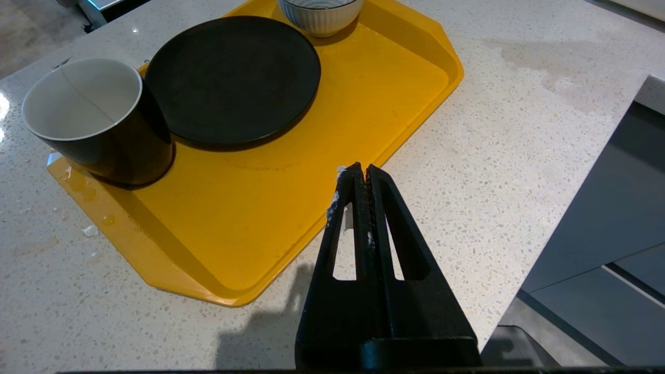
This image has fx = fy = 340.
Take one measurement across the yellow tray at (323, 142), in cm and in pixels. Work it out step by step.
Real size: about 40.4 cm
Endpoints: (117, 249), (463, 71)
Size in pixels = sqrt((463 - 117)^2 + (249 - 71)^2) = 389 px
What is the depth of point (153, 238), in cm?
28.5
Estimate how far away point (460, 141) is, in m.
0.370
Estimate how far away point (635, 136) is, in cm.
49.3
